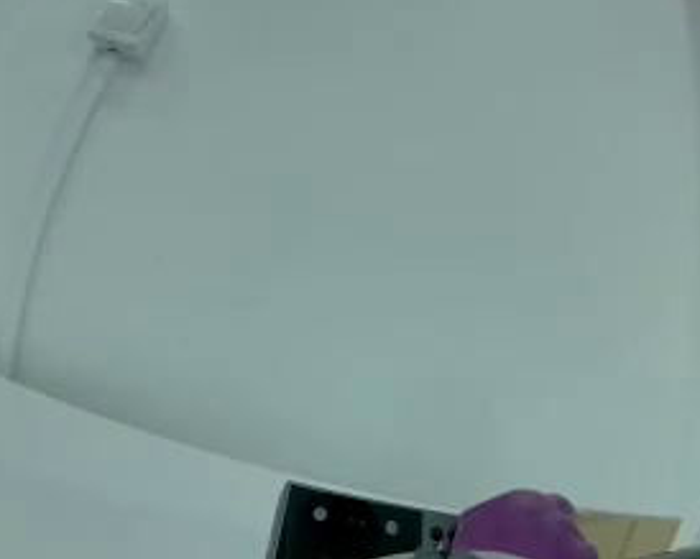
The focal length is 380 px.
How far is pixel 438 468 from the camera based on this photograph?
1.992 ft

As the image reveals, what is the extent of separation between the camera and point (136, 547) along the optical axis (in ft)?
0.80

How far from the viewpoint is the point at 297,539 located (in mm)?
192

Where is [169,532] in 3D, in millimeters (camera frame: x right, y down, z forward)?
(-163, 201, 276)

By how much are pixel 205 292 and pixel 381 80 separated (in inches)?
16.13

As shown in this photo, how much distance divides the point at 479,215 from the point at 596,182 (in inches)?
11.60

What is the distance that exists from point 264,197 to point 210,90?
0.18 m

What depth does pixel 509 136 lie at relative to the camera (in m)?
0.65

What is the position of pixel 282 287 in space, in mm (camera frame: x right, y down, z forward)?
(-97, 10, 568)

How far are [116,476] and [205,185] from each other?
383 mm

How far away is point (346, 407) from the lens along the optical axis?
0.58 metres

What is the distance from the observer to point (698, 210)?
0.77 m

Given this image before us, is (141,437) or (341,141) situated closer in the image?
(141,437)

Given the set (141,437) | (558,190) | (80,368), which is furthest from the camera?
(558,190)

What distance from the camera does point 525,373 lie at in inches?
25.51

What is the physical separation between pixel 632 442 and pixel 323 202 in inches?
34.74

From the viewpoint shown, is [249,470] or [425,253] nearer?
[249,470]

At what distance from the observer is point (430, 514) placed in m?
0.22

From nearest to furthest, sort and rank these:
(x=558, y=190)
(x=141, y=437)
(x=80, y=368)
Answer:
1. (x=141, y=437)
2. (x=80, y=368)
3. (x=558, y=190)

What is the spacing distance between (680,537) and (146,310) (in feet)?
5.31

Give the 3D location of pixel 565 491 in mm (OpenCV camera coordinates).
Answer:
(467, 456, 668)

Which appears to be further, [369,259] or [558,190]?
[558,190]

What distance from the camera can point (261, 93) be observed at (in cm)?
56.8
